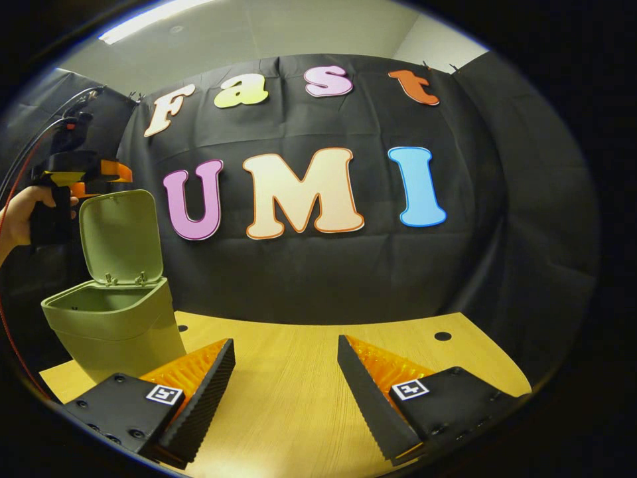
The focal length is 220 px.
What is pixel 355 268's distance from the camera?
0.65m

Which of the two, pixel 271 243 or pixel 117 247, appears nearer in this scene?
pixel 117 247

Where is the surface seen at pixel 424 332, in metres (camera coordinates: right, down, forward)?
(0.353, 0.327, 0.554)

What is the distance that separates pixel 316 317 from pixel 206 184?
2.106ft

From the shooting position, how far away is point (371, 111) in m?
0.64

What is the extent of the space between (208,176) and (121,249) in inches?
17.80

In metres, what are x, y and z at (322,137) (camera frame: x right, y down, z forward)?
(0.027, -0.388, 0.644)

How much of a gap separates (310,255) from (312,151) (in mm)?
388

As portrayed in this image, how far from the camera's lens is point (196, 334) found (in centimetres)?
52.4

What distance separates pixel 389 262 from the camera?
0.64 meters

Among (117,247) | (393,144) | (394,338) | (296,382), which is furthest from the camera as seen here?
(393,144)

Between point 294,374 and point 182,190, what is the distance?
776 mm

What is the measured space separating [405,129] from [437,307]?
72.5cm

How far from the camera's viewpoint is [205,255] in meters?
0.66

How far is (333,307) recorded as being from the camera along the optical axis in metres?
0.66

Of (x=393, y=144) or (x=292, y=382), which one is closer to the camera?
(x=292, y=382)

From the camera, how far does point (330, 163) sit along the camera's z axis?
0.64 metres

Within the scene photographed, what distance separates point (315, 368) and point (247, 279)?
1.290 feet

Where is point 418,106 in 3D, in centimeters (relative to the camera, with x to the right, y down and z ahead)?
(43.6, -60.5, 62.9)

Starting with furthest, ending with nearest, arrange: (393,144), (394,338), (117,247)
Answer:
(393,144) → (394,338) → (117,247)

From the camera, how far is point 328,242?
2.124ft

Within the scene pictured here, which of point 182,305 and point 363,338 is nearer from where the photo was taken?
point 363,338

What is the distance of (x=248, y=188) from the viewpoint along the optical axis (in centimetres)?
64.7
